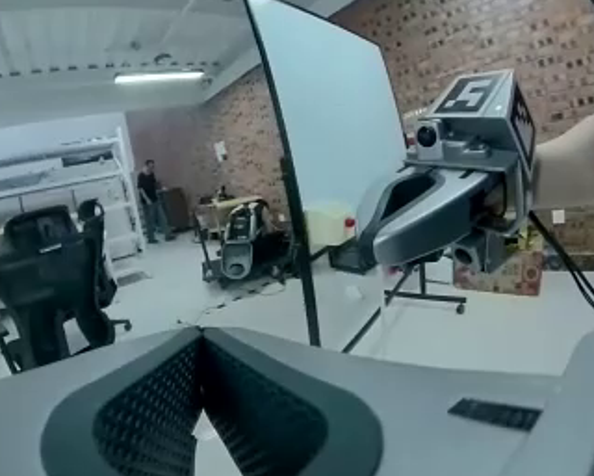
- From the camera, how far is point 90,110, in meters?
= 2.82
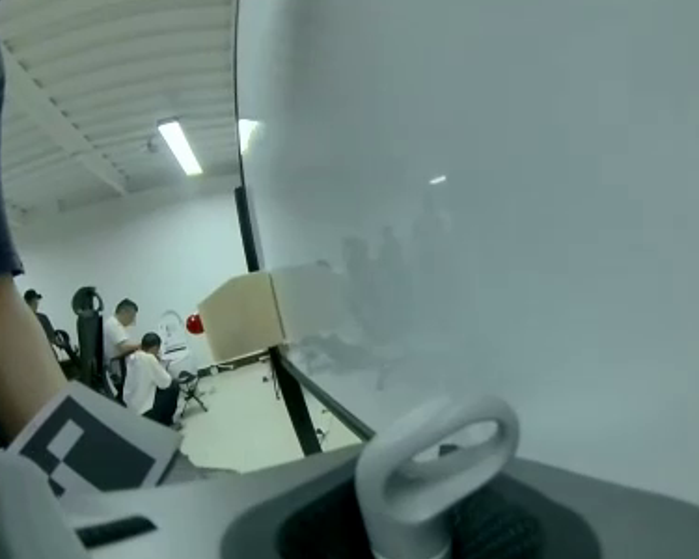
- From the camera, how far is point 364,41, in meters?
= 0.12
